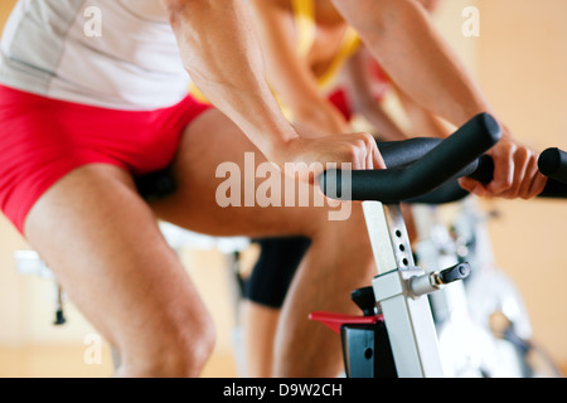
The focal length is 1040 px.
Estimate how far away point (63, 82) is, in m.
1.948
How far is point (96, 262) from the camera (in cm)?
180.5
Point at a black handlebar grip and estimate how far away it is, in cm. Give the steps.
Location: (421, 168)
Edges: (328, 195), (500, 132)
Apparent size = sqrt((500 - 328)^2 + (195 - 132)^2) = 183 px
True size ≈ 24.0 cm
Distance from the camera = focal length * true size / apparent size = 1040 * 24.0 / 183 = 136.4 cm
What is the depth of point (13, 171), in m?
1.907
